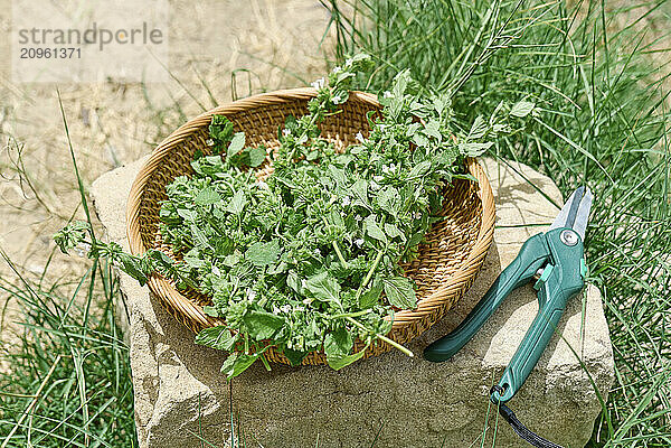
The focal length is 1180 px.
Checking: how far is the wicker basket from my camera right now?
(A) 112.2 centimeters
(B) 217.4 centimeters
A
What's the spatial distance between the plant stem at column 383, row 337 and the wicker basket at column 261, row 126?
(A) 31.0 centimeters
(B) 54.9 centimeters
A
Depth reading at the plant stem at column 383, row 337?
(A) 176.5 centimeters
(B) 89.2 centimeters
(C) 45.1 centimeters
(D) 22.8 centimeters
B
